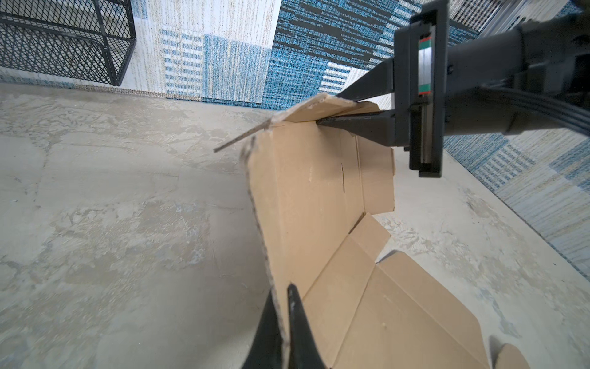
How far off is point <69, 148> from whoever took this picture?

Roughly 25.8 cm.

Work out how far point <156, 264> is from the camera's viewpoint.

20.2 cm.

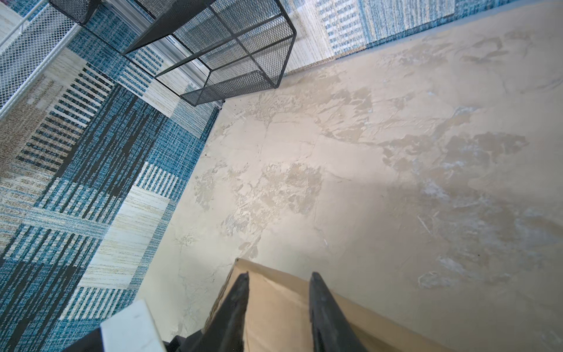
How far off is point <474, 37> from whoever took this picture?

Roughly 26.6 cm.

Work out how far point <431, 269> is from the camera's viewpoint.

19.8 cm.

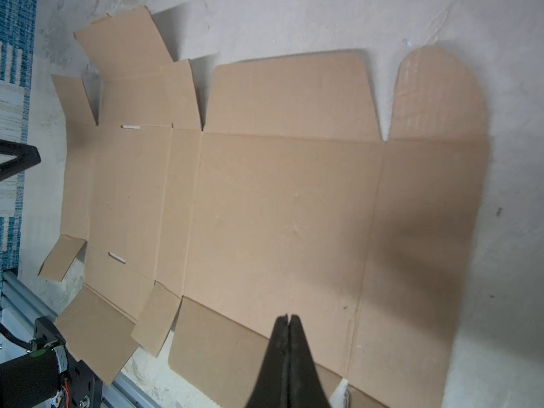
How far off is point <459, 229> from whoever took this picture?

Roughly 11.6 cm.

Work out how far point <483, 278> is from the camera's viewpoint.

11.0 cm.

